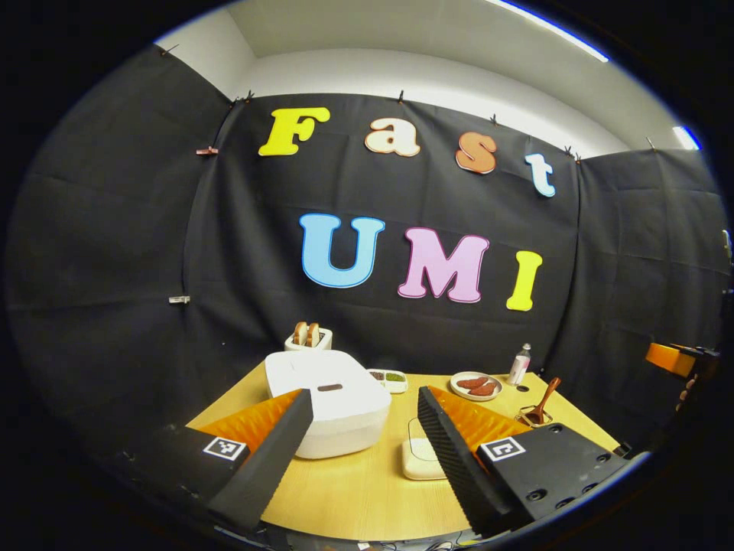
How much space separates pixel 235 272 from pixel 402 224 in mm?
718

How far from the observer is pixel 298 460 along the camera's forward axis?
0.348m

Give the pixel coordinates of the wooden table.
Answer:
(361, 493)

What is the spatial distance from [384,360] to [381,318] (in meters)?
0.207

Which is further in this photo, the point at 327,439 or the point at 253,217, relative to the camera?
the point at 253,217

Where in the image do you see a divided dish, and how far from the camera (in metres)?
(390,379), 0.792 metres

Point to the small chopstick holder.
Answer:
(531,418)

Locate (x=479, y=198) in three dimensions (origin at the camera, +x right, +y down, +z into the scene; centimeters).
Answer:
(47.0, -36.7, 90.4)

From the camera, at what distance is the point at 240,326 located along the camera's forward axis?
3.038ft

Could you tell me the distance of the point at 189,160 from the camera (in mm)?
725

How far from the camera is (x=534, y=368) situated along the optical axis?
2.990ft

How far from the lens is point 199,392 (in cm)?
81.2

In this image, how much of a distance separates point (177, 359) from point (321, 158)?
114.0 centimetres

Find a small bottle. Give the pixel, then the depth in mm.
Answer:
[521, 363], 726 mm

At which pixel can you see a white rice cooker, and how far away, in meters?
(331, 406), 0.371 meters

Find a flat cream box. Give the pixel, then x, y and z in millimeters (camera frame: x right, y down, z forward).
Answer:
(415, 459), at (107, 441, 370)

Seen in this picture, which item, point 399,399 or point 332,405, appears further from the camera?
point 399,399

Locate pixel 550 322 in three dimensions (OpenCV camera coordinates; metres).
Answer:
(0.888, 0.250, 0.913)

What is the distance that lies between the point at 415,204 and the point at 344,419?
86.0 cm

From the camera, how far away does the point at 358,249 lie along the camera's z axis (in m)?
0.936

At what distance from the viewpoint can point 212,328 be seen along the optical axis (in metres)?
0.896

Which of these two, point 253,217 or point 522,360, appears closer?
point 522,360

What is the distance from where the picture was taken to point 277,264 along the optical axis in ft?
3.065
